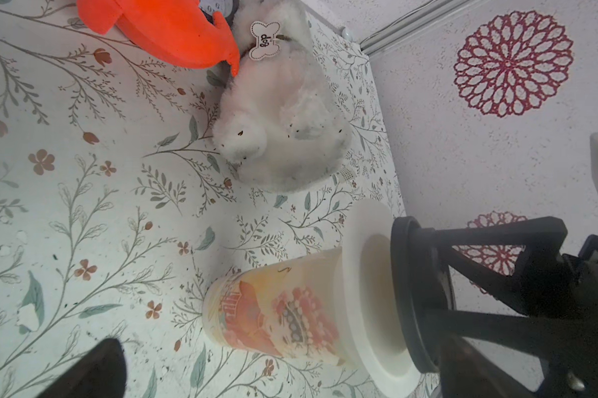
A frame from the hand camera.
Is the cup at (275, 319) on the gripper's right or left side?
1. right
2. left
2. left
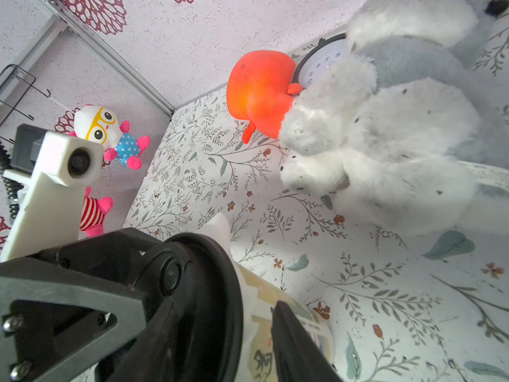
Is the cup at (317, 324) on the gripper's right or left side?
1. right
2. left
1. right
